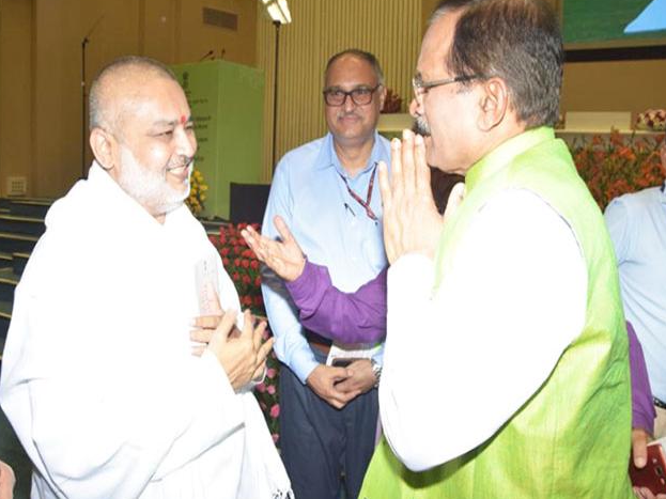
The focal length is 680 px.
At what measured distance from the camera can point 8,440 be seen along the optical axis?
4.02 m

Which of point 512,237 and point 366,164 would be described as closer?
point 512,237

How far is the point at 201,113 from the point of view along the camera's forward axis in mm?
8794

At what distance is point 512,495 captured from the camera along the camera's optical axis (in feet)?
3.69

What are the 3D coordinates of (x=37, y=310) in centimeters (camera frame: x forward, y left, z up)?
(140, 62, -13)

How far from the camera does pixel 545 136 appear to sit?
48.9 inches

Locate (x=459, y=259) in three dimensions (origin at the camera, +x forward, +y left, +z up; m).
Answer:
(1.09, -0.20, -0.02)

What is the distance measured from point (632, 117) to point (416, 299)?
329 inches

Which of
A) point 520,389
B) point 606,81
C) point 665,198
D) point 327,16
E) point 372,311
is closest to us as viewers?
point 520,389

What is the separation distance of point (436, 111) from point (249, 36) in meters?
13.2

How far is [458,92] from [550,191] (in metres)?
0.27

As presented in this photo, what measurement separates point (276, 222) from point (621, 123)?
528 cm

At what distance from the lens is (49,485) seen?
1.38 m

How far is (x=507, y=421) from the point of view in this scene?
3.68 ft

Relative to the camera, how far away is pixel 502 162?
1.20 metres

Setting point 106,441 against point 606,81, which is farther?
point 606,81

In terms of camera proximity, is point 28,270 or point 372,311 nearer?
point 28,270

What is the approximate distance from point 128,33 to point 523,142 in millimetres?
12087

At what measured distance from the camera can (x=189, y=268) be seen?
1670 millimetres

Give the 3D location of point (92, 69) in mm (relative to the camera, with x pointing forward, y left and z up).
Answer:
(11570, 4138, 3090)

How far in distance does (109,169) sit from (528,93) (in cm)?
101

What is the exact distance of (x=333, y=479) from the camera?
2.37 metres

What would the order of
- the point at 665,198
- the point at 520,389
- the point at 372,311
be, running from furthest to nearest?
the point at 665,198
the point at 372,311
the point at 520,389
